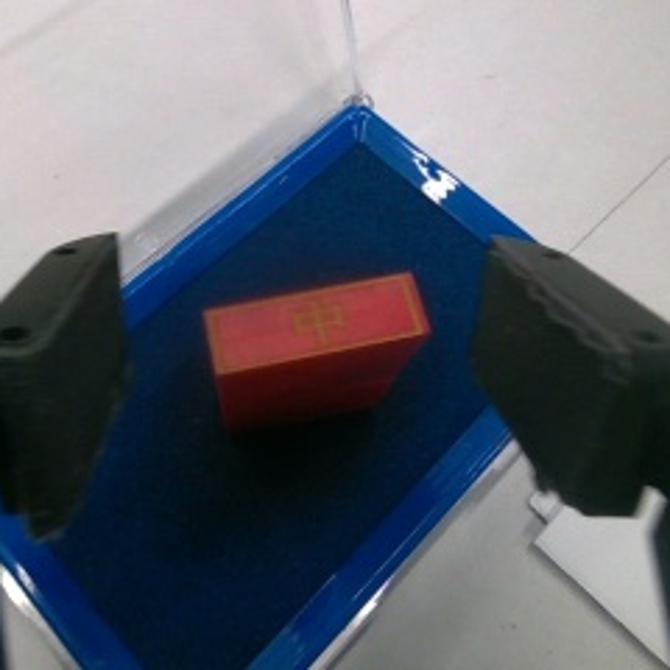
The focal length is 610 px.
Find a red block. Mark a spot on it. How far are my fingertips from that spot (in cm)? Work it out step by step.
Where the fingertips would meet: pixel (286, 309), depth ≈ 10.8 cm
Red block: pixel (311, 347), depth ≈ 9.6 cm
Forward = object depth − fingertip depth = 9.6 − 10.8 = -1.2 cm
Right of the fingertips ≈ 0.3 cm
Down from the fingertips ≈ 0.7 cm
Straight-line distance = √(forward² + right² + down²) = √((-1.2)² + 0.3² + 0.7²) = 1.4 cm
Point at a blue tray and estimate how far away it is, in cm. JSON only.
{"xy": [233, 542], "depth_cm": 11.8}
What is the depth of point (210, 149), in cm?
17.0
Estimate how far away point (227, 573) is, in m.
0.12
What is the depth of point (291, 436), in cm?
12.6
